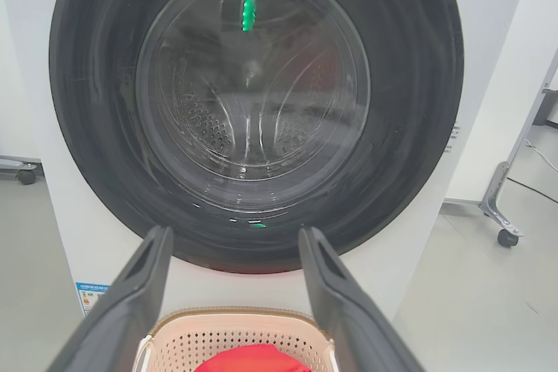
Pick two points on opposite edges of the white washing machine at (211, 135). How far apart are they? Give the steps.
Actual span ≈ 55.1 cm
Endpoints: (36, 135), (465, 135)
Apparent span = 465 - 36 = 429 px
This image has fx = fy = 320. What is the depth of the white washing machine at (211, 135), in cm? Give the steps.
Depth = focal length × actual span / apparent span = 320 × 55.1 / 429 = 41.1 cm
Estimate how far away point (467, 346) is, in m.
0.647
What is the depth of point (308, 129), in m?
0.431
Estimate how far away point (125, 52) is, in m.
0.367
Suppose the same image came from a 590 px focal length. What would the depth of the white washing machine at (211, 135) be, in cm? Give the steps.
Depth = focal length × actual span / apparent span = 590 × 55.1 / 429 = 75.8 cm
